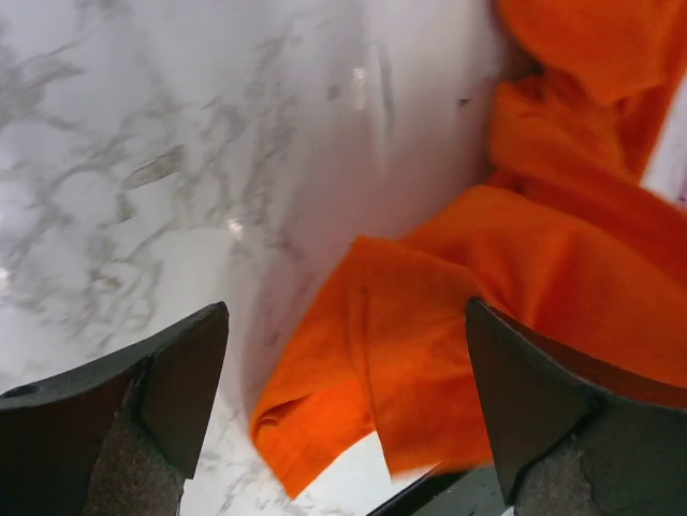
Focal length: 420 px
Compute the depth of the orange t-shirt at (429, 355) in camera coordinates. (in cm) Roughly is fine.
About 18 cm.
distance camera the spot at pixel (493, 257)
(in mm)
Depth: 184 mm.
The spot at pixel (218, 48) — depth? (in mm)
The spot at pixel (218, 48) sits about 165 mm away.
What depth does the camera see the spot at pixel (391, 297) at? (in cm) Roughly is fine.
Looks like 18 cm.
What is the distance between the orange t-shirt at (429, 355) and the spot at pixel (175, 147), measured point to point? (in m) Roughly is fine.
That's roughly 0.13 m.
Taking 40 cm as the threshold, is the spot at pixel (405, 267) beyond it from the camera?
no
